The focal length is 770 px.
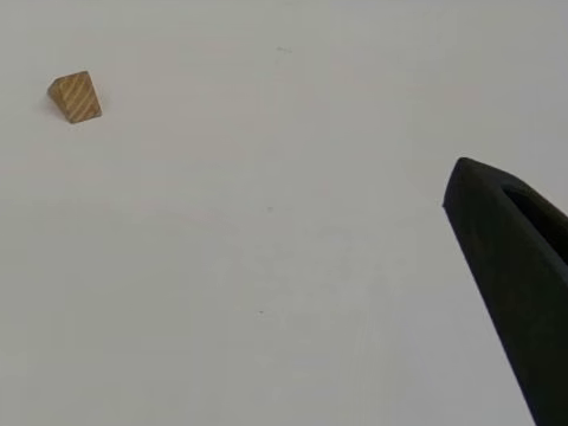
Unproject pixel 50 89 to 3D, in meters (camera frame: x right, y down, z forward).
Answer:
(-0.169, -0.090, 0.533)

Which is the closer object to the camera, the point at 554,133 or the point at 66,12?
the point at 554,133

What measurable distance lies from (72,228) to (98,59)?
192 mm

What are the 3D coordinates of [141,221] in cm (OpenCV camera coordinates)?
(-8.8, 0.5, 46.0)

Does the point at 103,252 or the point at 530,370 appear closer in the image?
the point at 530,370

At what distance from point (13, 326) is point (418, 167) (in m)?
0.284

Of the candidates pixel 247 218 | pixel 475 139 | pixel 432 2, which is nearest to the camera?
pixel 247 218

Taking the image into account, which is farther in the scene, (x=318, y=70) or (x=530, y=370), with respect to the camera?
(x=318, y=70)

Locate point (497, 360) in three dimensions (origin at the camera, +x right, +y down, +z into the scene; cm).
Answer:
(10.5, 7.5, 42.1)

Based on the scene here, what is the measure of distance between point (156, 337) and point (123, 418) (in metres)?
0.051

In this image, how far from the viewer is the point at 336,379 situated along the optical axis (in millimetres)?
396

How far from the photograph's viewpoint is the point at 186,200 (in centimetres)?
48.0

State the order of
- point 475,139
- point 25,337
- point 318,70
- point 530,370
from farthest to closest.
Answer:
1. point 318,70
2. point 475,139
3. point 25,337
4. point 530,370

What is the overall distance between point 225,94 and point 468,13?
0.815 feet

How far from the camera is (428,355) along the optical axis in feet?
1.364

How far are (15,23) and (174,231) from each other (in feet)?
0.930

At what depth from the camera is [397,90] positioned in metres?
0.599

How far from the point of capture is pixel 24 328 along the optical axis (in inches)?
15.24

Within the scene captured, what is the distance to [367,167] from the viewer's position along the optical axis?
0.526 meters

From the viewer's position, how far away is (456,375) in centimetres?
40.9

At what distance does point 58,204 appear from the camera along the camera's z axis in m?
0.461

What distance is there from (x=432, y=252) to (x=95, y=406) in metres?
0.220

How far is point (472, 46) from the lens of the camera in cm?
65.8
